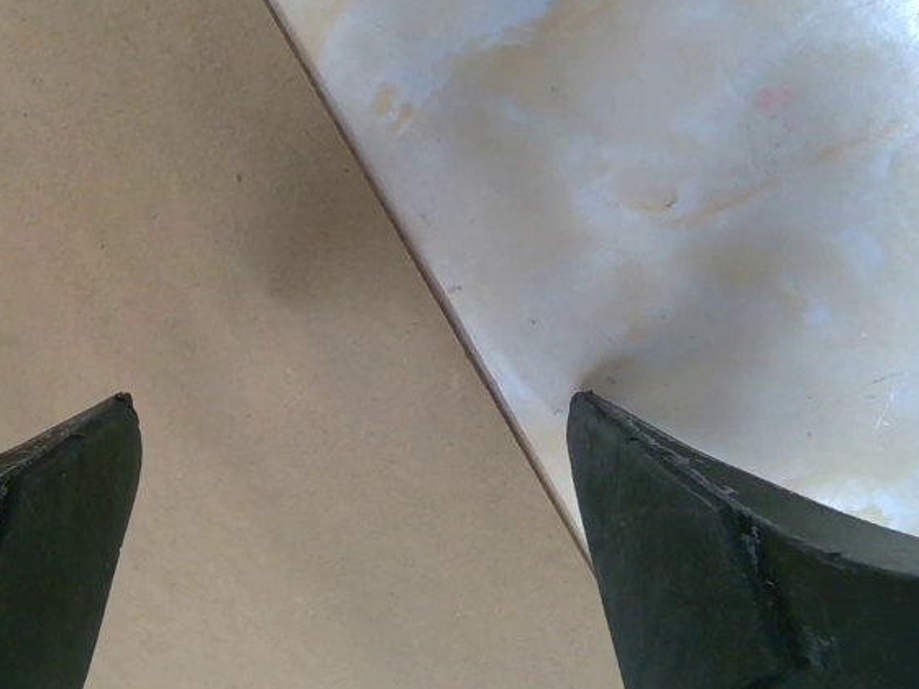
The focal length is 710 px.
Query: which way to nudge the arm for the brown cardboard sheet at (x=27, y=205), left or right
(A) left
(B) right
Result: (A)
Query: How far is the brown cardboard sheet at (x=27, y=205) beyond where the jaws currently end, along the gripper axis?
(A) 0.27 m
(B) 0.06 m
(C) 0.13 m
(D) 0.03 m
Result: (B)
